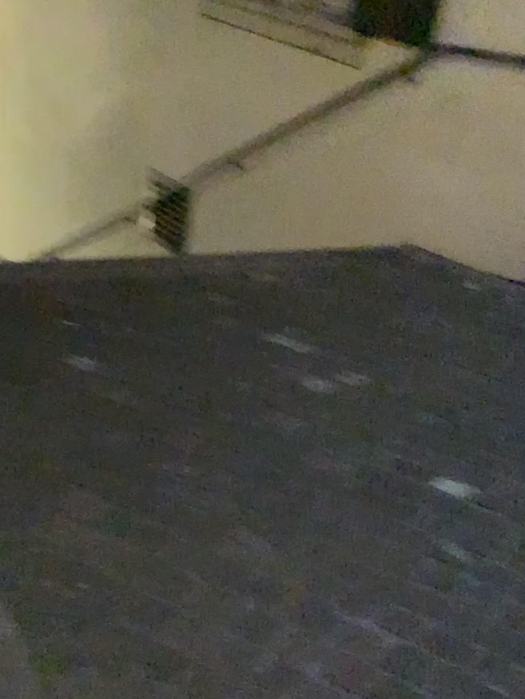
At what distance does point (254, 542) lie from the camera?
242cm

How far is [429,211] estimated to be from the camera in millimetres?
4821

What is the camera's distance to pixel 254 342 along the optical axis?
3.60 meters

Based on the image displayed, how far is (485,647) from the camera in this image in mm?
2165

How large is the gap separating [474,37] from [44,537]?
3042 mm

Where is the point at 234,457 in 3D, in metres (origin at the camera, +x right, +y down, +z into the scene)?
(-0.07, 0.29, 2.79)

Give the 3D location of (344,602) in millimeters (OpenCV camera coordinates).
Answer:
(177, 543, 2244)

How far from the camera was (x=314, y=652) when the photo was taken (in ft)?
6.80

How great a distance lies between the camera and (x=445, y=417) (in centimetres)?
318

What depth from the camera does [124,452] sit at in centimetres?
276

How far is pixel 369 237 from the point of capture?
16.6ft

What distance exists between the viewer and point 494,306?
4.20 metres

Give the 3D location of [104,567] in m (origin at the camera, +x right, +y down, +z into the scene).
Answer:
(-0.34, 0.47, 2.25)
